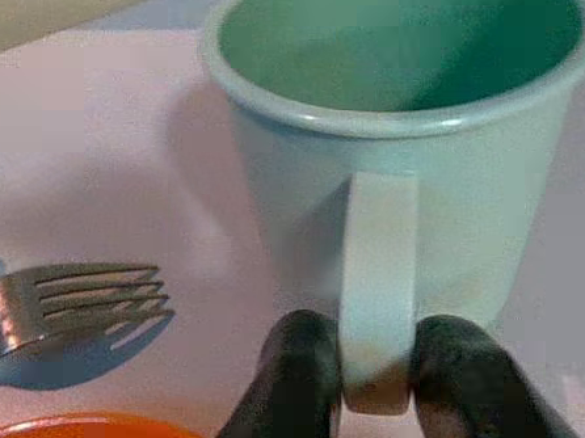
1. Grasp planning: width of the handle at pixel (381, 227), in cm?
1.1 cm
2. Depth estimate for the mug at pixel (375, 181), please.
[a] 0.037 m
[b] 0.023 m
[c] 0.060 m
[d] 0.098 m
[d]
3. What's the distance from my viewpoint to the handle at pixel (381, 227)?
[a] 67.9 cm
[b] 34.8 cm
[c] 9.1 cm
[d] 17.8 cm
[c]
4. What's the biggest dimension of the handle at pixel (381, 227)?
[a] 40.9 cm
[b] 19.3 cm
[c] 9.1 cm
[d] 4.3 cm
[d]
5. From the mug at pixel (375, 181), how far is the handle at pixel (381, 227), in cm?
1.2 cm
